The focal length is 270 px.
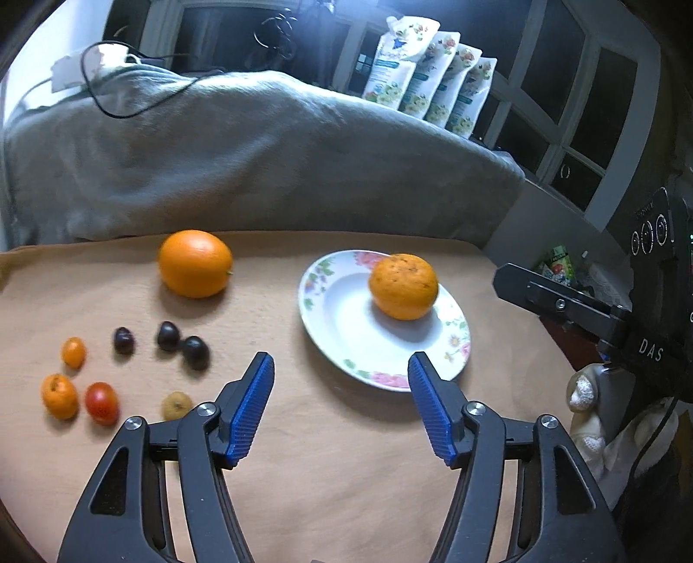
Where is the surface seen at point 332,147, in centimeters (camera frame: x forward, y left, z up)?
(26.2, 0.9, 15.3)

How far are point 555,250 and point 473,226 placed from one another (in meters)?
0.440

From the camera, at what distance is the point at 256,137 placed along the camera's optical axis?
0.226 m

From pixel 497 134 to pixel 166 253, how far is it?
1.585 meters

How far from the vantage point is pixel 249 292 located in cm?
26.2

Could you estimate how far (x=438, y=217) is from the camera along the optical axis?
0.401 m

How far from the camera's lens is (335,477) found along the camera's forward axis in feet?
0.511

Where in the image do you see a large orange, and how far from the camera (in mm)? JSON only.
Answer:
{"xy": [404, 286], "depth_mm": 250}

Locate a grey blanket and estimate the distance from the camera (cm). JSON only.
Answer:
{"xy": [260, 165], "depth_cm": 24.4}

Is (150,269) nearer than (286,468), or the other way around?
(286,468)

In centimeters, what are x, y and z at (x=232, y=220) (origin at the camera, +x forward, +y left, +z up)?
(27.7, 12.3, 7.6)

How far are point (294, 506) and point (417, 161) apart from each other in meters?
0.386

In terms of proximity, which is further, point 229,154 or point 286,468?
point 229,154

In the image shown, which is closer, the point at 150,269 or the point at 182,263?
the point at 182,263

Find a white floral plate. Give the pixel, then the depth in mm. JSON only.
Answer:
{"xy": [347, 329], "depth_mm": 256}

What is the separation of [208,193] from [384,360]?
24.2 cm

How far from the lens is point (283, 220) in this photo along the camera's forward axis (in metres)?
0.305

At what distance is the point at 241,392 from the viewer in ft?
0.280

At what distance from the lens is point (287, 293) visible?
27.5cm

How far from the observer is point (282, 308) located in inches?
10.22
